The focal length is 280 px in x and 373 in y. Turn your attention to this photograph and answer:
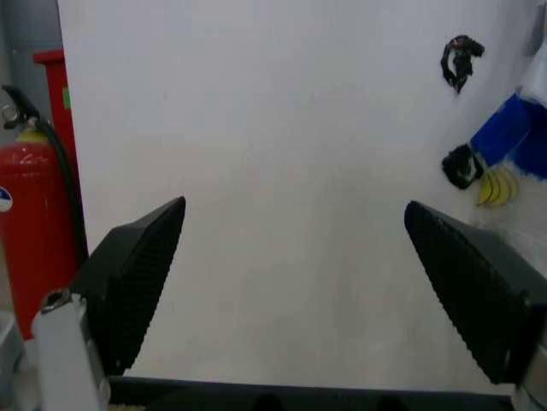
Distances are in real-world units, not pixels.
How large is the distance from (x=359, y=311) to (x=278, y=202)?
0.723 ft

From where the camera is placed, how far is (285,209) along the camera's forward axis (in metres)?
0.512

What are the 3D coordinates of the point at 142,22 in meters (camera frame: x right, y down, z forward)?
(-0.224, -0.238, 0.476)

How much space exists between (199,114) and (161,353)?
1.218 feet

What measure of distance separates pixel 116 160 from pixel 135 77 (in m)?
0.120

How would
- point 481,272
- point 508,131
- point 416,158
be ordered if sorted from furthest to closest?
1. point 416,158
2. point 508,131
3. point 481,272

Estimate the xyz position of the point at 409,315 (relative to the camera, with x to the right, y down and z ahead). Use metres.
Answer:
(0.260, 0.153, 0.528)

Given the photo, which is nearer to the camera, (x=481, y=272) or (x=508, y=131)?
(x=481, y=272)

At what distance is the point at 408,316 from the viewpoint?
528mm

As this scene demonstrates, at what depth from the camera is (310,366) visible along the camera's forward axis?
0.556m

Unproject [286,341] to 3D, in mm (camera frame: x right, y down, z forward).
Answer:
(28, 197, 551)

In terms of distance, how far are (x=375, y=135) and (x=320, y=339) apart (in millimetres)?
306

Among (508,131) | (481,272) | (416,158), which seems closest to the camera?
(481,272)

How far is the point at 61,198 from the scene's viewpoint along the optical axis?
1.738ft

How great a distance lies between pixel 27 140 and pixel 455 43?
2.529 feet

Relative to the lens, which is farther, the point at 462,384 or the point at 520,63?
the point at 462,384

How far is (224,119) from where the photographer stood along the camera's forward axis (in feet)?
1.619

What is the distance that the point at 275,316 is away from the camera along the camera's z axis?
544 millimetres

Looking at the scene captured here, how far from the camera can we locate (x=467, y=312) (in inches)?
3.55

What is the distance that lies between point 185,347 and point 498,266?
0.580 m

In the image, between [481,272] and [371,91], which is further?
[371,91]

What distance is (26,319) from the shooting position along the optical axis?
0.551 metres

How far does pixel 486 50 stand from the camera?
0.452m
